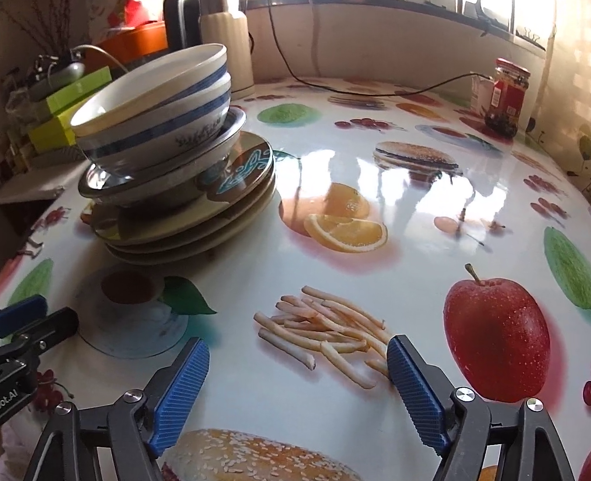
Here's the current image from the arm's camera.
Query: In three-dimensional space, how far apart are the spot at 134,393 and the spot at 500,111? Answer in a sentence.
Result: The spot at 134,393 and the spot at 500,111 are 53.8 centimetres apart.
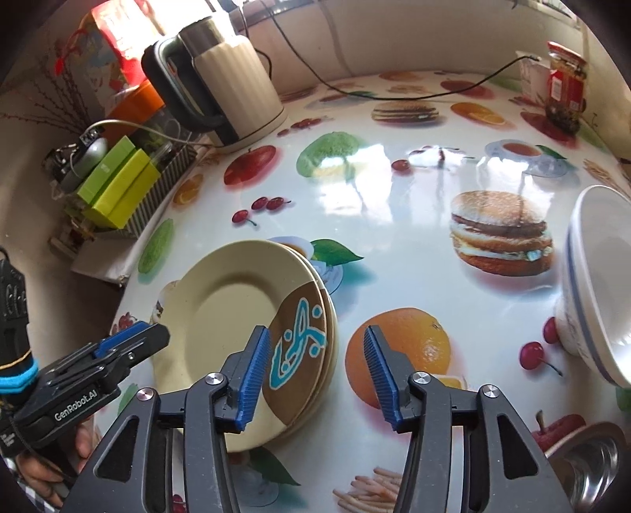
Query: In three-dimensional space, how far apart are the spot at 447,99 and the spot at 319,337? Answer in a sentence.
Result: The spot at 447,99 and the spot at 319,337 are 36.9 centimetres apart.
